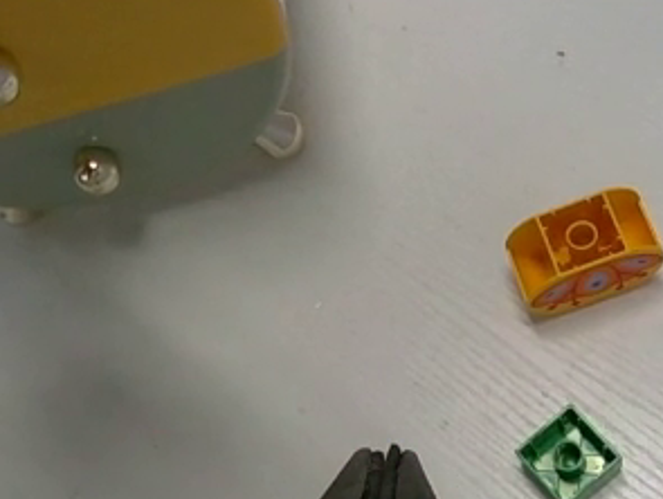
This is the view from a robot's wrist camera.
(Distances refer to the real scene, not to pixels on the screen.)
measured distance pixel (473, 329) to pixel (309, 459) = 98 mm
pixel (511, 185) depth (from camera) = 436 mm
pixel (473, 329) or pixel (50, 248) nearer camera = pixel (473, 329)
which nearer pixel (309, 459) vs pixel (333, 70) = pixel (309, 459)
